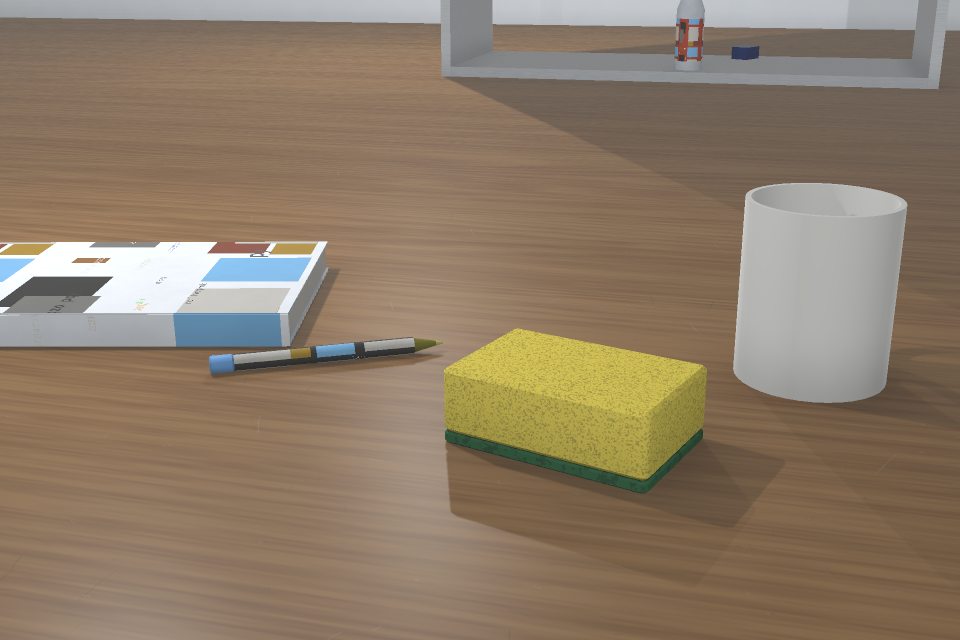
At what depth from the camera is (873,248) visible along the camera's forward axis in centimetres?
58.3

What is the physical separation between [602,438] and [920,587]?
0.147 meters

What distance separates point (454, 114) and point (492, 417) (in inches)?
43.59

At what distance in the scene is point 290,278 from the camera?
0.760 metres

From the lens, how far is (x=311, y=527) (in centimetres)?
48.3

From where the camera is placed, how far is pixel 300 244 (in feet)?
2.769

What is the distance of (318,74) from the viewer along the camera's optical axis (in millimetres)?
2069

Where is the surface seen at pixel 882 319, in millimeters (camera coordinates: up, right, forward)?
(0, 216, 602)

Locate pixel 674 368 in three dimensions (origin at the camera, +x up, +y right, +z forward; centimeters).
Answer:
(-2.4, 9.5, 54.8)

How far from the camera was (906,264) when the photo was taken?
860 millimetres

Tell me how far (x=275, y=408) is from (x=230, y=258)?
0.234 metres

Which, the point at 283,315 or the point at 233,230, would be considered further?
the point at 233,230

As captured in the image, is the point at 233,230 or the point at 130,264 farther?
the point at 233,230

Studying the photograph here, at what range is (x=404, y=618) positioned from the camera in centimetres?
41.8

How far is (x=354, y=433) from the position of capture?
574mm

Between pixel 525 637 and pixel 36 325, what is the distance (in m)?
0.425

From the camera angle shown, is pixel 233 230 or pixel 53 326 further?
pixel 233 230
